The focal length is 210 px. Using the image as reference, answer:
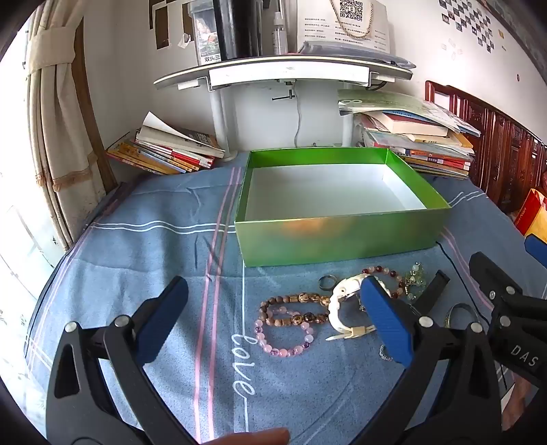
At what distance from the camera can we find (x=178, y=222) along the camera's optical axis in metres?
0.336

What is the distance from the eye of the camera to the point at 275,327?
0.189m

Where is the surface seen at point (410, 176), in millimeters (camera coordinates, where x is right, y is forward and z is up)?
(228, 293, 69)

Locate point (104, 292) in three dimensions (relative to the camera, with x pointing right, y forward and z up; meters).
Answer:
(-0.246, 0.217, -0.109)

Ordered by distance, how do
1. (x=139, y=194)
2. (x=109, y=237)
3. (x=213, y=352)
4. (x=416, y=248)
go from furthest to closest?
(x=139, y=194) → (x=109, y=237) → (x=416, y=248) → (x=213, y=352)

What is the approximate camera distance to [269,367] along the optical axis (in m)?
0.156

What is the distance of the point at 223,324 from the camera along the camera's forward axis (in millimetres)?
193

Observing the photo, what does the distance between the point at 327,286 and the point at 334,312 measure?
0.170 ft

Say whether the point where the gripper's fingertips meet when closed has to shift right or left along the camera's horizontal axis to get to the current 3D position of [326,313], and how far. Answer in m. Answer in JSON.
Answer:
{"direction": "right", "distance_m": 0.055}

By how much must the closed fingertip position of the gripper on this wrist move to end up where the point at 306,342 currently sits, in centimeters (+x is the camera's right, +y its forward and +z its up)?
(3.2, 4.1, -8.3)

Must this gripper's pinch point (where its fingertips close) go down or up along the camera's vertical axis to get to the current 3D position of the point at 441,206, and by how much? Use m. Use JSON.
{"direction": "up", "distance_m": 0.050}

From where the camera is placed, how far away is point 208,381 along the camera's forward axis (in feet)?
0.466

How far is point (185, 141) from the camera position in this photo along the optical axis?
443 millimetres

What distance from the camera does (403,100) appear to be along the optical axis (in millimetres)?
334

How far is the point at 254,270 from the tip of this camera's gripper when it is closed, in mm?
124

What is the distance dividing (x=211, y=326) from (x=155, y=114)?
60.8 cm

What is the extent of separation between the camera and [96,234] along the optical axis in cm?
32.1

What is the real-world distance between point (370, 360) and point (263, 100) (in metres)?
0.603

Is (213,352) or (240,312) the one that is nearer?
(213,352)

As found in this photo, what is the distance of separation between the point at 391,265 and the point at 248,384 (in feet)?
0.698

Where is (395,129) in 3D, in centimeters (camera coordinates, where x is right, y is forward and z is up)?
(23.3, 32.6, 16.8)

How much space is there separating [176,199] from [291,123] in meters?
0.383

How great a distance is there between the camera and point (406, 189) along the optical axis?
31.0 cm

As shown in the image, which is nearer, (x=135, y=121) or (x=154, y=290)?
(x=154, y=290)

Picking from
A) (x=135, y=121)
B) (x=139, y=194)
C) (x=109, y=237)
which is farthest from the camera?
(x=135, y=121)

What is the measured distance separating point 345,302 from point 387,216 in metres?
0.103
